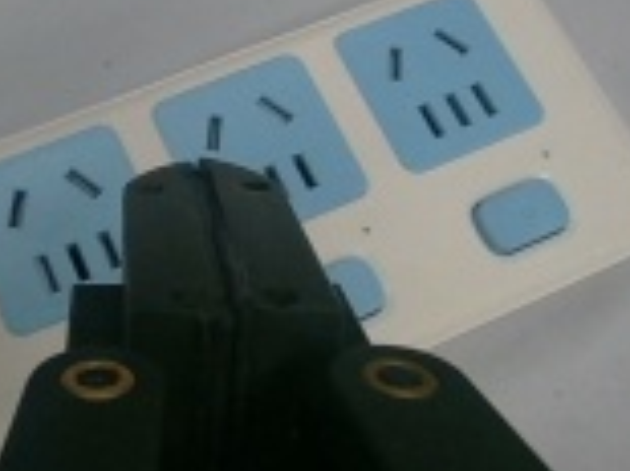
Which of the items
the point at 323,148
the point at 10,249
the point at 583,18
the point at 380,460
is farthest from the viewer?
the point at 583,18

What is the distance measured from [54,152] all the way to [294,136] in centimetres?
4.9

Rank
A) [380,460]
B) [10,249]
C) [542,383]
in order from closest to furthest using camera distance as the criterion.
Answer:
[380,460], [10,249], [542,383]

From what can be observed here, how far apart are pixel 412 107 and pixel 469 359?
5.9 centimetres

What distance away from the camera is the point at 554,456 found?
21.0 centimetres

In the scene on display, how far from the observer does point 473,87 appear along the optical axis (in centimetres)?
19.6

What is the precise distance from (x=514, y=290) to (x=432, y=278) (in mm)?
16

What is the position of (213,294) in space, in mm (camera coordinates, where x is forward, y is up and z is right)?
(78, -5, -9)

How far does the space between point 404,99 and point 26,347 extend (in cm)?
9.2

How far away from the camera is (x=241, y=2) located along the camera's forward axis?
224 millimetres

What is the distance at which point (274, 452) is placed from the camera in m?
0.077

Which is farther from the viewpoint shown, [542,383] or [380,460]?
[542,383]

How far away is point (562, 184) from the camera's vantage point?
19.5 cm

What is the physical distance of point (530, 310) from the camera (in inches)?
8.57

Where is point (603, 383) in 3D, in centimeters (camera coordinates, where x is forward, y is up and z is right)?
(21.7, -3.2, 6.2)

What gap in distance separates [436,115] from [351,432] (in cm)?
13.4

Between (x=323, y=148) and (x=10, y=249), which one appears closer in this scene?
(x=10, y=249)

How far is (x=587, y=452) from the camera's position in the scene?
212 mm

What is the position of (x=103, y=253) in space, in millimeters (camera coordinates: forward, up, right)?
(165, -4, -40)

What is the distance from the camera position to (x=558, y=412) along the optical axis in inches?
8.39

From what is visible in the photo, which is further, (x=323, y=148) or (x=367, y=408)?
(x=323, y=148)

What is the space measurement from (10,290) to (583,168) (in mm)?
119

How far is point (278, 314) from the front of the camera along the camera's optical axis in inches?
2.96
